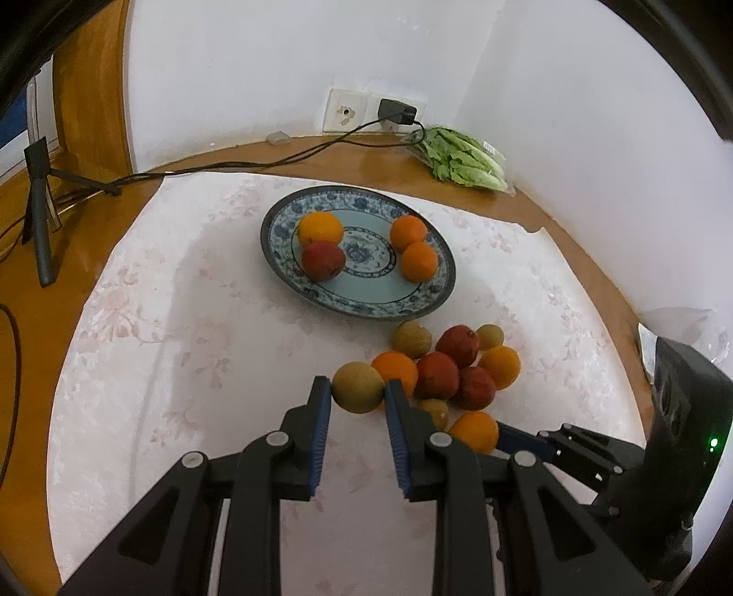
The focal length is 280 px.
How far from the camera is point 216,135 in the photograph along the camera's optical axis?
1.061ft

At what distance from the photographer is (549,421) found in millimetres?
195

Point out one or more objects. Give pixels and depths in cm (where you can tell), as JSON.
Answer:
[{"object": "tripod", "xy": [41, 220]}, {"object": "blue-patterned plate", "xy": [284, 239], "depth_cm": 23.1}, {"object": "brown-green fruit", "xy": [358, 381], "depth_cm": 11.7}, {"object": "black cable", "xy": [275, 161]}]

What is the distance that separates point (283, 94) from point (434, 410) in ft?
1.54

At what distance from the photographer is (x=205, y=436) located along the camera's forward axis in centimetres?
13.3

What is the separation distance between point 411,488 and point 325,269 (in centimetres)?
15.9

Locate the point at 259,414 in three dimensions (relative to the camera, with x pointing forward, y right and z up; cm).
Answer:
(15.0, -5.6, -5.9)

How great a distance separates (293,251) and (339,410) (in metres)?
0.14

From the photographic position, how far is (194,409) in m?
0.14

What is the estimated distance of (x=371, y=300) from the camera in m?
0.22

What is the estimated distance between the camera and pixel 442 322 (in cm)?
23.0

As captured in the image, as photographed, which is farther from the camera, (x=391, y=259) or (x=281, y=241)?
(x=391, y=259)

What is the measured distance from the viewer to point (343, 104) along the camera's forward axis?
40.8 centimetres

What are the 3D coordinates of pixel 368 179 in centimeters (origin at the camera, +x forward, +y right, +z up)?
(36.2, 1.8, 18.8)

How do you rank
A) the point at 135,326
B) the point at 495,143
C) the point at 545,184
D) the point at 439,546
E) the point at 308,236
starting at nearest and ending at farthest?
the point at 439,546, the point at 135,326, the point at 308,236, the point at 545,184, the point at 495,143

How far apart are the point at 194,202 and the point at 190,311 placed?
14.6 centimetres

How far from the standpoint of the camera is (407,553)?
11.8cm

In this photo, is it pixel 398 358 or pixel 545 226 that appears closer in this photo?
pixel 398 358
